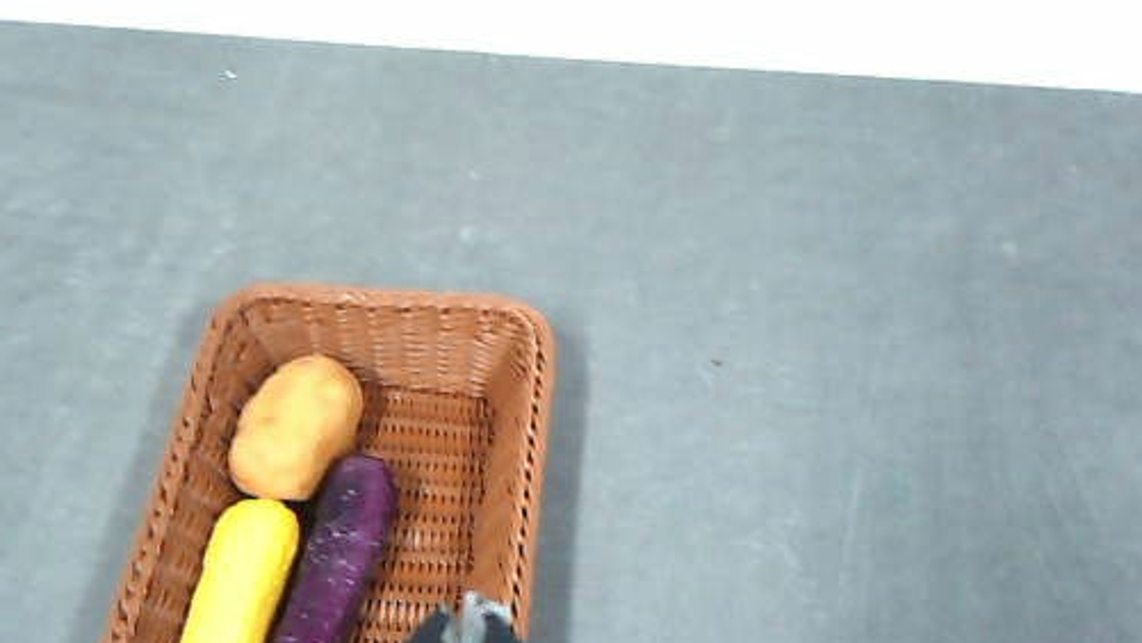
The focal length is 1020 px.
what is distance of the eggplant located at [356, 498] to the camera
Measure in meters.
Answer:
0.526 meters or so.
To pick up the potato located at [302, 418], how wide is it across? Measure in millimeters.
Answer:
Close to 55 millimeters.
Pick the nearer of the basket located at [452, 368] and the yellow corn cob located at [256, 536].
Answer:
The yellow corn cob is the nearer one.
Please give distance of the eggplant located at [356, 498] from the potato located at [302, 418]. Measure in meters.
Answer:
It comes to 0.053 meters.
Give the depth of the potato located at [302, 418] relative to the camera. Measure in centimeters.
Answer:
The depth is 54.0 centimeters.
